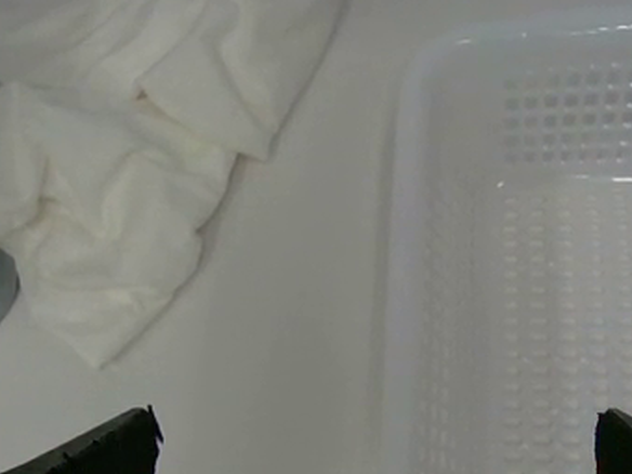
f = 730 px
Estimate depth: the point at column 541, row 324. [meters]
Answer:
0.399 m
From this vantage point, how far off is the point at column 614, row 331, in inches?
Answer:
15.3 in
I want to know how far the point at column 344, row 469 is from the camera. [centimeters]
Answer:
39.7 cm
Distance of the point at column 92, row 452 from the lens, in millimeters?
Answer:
117 mm
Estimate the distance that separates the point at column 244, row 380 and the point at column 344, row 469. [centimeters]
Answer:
8.1 cm
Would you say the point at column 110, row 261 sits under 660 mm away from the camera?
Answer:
yes
